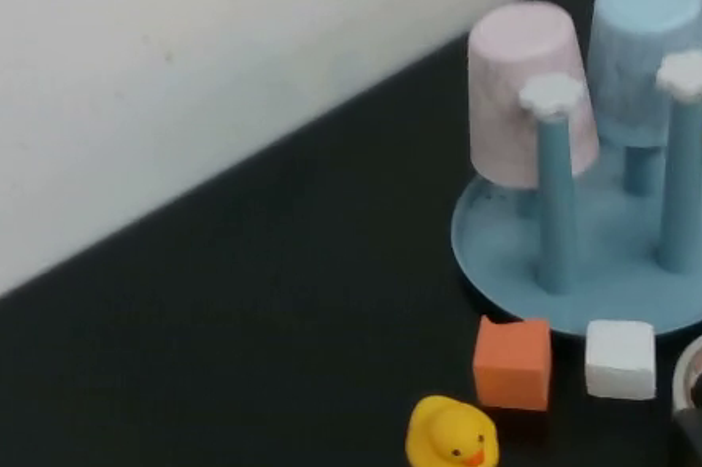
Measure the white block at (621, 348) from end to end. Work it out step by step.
Physical size ≈ 4.1 cm
Edge pixels: (621, 321), (621, 397)
Size in the image = 397 - 321 = 76 px
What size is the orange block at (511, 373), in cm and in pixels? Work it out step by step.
Physical size ≈ 4.5 cm
Edge pixels: (511, 406), (513, 322)
Size in the image = √((513 - 511)² + (406 - 322)²) = 84 px
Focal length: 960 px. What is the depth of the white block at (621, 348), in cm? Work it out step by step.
Distance = focal length · physical size / size in the image = 960 · 4.1 / 76 = 51.8 cm
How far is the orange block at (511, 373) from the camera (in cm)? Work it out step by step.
Distance = focal length · physical size / size in the image = 960 · 4.5 / 84 = 51.4 cm
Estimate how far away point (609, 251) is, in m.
0.607
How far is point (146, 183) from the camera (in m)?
0.720
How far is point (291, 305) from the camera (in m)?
0.612
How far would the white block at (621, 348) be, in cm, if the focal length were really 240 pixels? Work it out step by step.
Distance = focal length · physical size / size in the image = 240 · 4.1 / 76 = 12.9 cm
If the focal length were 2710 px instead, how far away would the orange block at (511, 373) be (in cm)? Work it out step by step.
Distance = focal length · physical size / size in the image = 2710 · 4.5 / 84 = 145.2 cm
